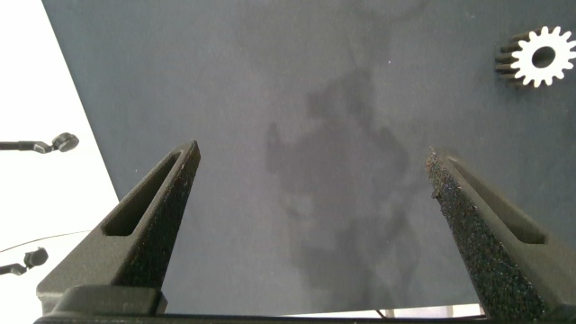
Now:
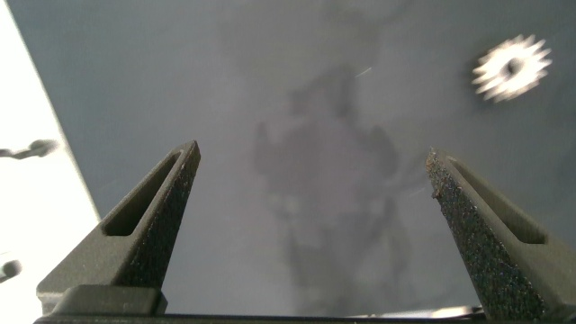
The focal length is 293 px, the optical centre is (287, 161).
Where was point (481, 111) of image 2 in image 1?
[505, 103]
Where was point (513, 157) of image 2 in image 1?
[541, 151]
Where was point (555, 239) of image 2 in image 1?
on the gripper
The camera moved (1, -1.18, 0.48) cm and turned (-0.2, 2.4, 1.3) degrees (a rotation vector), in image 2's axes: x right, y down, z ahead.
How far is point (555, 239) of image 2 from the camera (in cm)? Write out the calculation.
Same point in image 1: it moves with the camera, so can't triangulate
Estimated depth ≈ 7.8 cm
